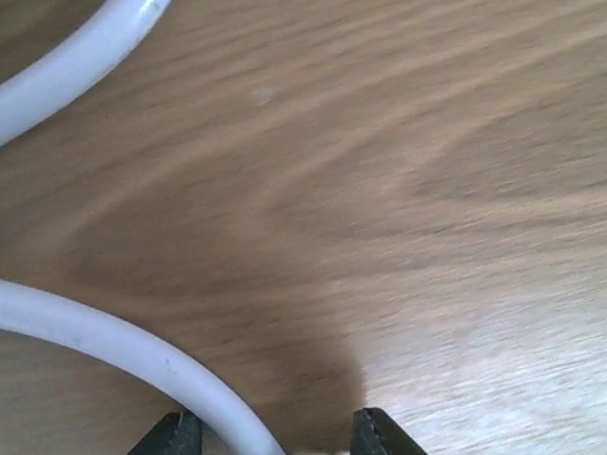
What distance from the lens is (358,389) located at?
0.317ft

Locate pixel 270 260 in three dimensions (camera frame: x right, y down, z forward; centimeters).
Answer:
(-0.6, 0.6, 9.0)

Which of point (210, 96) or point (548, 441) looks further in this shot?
point (548, 441)

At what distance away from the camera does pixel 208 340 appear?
9.1 cm

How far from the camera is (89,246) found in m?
0.09

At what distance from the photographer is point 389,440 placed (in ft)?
0.25

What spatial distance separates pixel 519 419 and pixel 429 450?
0.059 ft

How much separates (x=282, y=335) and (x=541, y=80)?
5.9 centimetres

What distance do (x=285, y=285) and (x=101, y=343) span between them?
0.103ft

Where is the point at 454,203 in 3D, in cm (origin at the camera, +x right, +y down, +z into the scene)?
(2.5, -0.4, 9.2)

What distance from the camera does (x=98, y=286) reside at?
87 millimetres

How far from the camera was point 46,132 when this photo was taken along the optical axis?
8.1 centimetres

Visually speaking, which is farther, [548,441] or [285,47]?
[548,441]

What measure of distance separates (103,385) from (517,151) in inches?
3.15

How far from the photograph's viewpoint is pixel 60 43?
0.08 m

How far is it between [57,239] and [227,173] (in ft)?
0.10

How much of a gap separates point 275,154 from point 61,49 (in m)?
0.04

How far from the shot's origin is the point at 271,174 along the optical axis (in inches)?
3.43

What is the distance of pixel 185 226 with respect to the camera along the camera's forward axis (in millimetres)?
87

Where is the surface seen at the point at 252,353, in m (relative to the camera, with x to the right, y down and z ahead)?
(-0.009, 0.022, 0.092)
